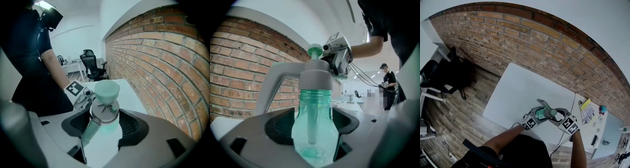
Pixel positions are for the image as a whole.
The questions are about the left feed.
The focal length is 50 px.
What's the z-distance of the bottle at (x=106, y=90) from the camera?
a) 3.6 centimeters
b) 6.7 centimeters
c) 2.0 centimeters
d) 1.1 centimeters

b)

What's the z-distance of the spot at (x=140, y=53) from the camera?
a) 16.3 centimeters
b) 32.5 centimeters

b)

What's the z-distance of the spot at (x=80, y=51) from the camera?
a) 356.0 centimeters
b) 94.9 centimeters
c) 183.8 centimeters

c)

What's the z-distance of the spot at (x=77, y=65) from the camera?
a) 362.8 centimeters
b) 563.5 centimeters
c) 233.5 centimeters

c)

What's the z-distance of the spot at (x=93, y=90) from the camera?
a) 52.2 centimeters
b) 23.8 centimeters

a)

What's the z-distance of the spot at (x=85, y=128) from the camera?
a) 2.3 centimeters
b) 8.5 centimeters
c) 4.4 centimeters
d) 1.2 centimeters

b)

Could you estimate how much farther the spot at (x=135, y=91) is from the camera than the spot at (x=86, y=90)?
a) 57.2 centimeters
b) 26.9 centimeters
c) 5.9 centimeters
d) 12.6 centimeters

b)

Estimate the distance that separates the spot at (x=85, y=128) and the bottle at (x=106, y=90).
a) 2.3 centimeters
b) 4.7 centimeters
c) 9.8 centimeters
d) 20.1 centimeters

c)

